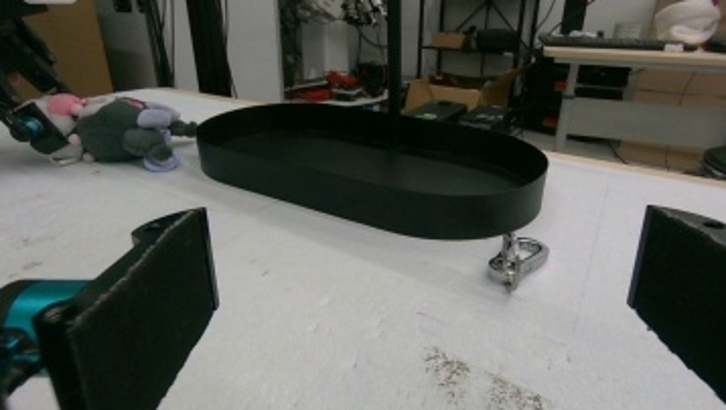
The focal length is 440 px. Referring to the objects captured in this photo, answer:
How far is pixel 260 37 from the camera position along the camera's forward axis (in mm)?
2373

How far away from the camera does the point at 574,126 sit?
5.552ft

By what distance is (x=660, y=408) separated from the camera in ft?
0.49

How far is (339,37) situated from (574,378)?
321.1 centimetres

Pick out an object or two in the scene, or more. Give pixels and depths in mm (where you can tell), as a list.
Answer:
- black oval tray [372,181]
- plush toy [112,132]: 369 mm
- metal clip [518,260]: 226 mm

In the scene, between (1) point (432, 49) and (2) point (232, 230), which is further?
(1) point (432, 49)

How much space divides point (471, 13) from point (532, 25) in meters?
0.45

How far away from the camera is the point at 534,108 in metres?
2.68

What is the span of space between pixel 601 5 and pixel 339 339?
10.429 ft

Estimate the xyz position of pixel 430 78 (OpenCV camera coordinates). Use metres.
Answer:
(0.421, -0.783, 2.715)

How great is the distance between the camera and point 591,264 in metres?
0.24

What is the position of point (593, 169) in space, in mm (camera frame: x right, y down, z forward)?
(197, -30, 370)

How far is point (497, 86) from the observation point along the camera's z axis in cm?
247.9

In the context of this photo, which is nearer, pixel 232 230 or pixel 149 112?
pixel 232 230

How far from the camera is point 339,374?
0.554 feet

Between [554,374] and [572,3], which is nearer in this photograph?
[554,374]

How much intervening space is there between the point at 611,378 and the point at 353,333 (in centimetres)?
10.2

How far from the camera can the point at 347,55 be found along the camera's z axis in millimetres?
3227
